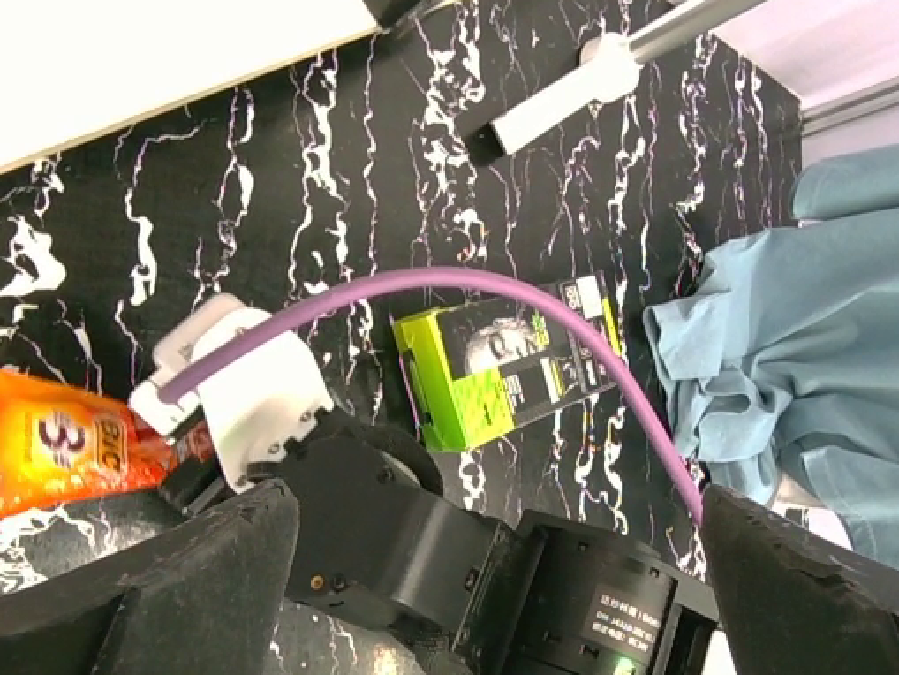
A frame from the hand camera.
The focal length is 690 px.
Which way, leftward or rightward in the camera's view, must the lime-green pack at [491, 366] be slid to knock into the orange razor packet at [43, 442]?
Leftward.

With only the camera's flash as light, would the lime-green pack at [491, 366] receive more flash light than the orange razor packet at [43, 442]?
No.

Would the camera flash's light be stronger by the time it reached the orange razor packet at [43, 442] than at the lime-green pack at [491, 366]?
Yes.

If the image were rotated a full 360 degrees, which side would the orange razor packet at [43, 442] be on, right or left?
Left.

